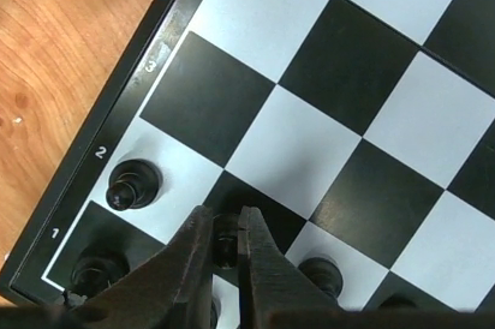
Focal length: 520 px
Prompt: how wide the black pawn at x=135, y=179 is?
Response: 1.5 centimeters

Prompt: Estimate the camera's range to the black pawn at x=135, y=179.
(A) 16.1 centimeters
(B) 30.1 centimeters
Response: A

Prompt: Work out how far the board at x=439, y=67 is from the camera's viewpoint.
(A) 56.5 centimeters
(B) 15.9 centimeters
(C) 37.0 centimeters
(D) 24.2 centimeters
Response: B

